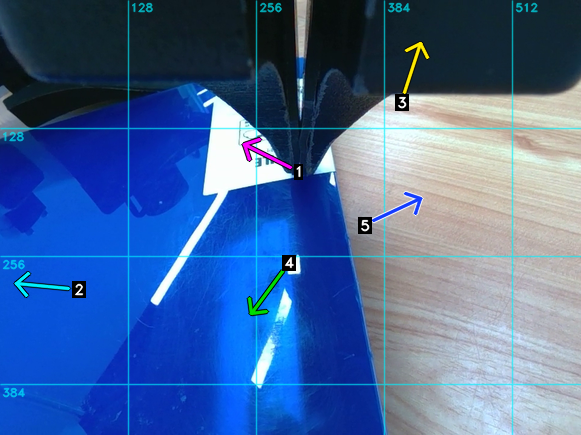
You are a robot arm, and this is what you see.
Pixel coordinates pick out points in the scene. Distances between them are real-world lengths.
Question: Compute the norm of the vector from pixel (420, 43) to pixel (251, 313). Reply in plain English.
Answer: Straight-line distance, pixel (420, 43) to pixel (251, 313): 11.5 cm.

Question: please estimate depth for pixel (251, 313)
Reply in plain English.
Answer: In this image, the depth of pixel (251, 313) is roughly 13.3 cm.

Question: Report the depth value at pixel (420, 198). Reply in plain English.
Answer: The camera sees pixel (420, 198) at a depth of 15.6 cm.

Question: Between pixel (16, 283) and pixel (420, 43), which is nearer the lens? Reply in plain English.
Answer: Of pixel (16, 283) and pixel (420, 43), the one nearer the lens is pixel (420, 43).

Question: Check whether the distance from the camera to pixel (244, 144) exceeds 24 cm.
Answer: No.

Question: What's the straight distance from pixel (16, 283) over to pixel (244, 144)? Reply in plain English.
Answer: distance from pixel (16, 283) to pixel (244, 144) is roughly 11.4 cm

